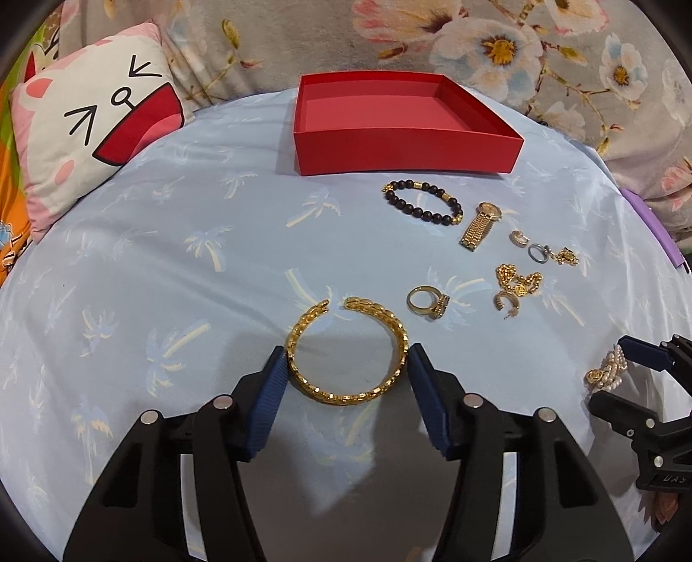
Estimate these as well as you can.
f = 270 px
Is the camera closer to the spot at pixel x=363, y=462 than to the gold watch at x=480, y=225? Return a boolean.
true

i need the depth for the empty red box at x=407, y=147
22.1 centimetres

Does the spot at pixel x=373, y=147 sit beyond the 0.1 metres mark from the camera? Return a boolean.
true

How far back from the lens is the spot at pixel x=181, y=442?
6.0 centimetres

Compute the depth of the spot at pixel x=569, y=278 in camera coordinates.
16.9 centimetres

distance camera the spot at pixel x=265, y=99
37.8 centimetres

